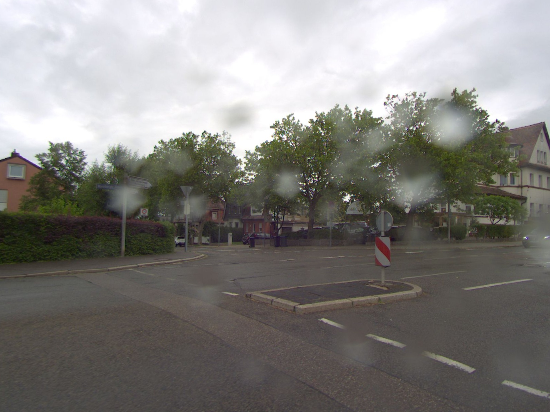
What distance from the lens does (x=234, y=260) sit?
571 inches

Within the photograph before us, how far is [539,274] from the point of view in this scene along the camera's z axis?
9607mm

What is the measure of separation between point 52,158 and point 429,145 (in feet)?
107

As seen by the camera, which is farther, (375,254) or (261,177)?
(261,177)

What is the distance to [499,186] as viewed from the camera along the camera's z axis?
42855 mm

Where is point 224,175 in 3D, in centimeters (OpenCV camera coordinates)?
(-706, -408, 4736)

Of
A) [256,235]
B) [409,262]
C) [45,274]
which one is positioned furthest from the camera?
[256,235]

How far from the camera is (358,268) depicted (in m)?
7.13

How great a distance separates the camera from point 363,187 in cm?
2695

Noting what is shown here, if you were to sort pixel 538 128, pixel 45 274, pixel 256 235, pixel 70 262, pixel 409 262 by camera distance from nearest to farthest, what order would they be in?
pixel 409 262 → pixel 45 274 → pixel 70 262 → pixel 256 235 → pixel 538 128

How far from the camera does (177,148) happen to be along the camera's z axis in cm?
4547

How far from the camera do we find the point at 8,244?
38.1 ft

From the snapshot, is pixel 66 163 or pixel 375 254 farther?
pixel 66 163

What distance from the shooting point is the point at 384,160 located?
23.9m

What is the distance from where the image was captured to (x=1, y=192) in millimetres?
33869

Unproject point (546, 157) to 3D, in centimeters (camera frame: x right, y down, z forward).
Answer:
(3584, -623, 4632)

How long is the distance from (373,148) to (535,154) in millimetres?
33300

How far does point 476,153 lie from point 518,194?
2328cm

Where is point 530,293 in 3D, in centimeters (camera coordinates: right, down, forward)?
(517, 171, 705)

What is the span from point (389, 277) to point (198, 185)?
40.2m

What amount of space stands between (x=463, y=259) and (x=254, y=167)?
21728mm

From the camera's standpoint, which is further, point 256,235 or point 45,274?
point 256,235

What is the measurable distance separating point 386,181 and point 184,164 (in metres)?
27.7
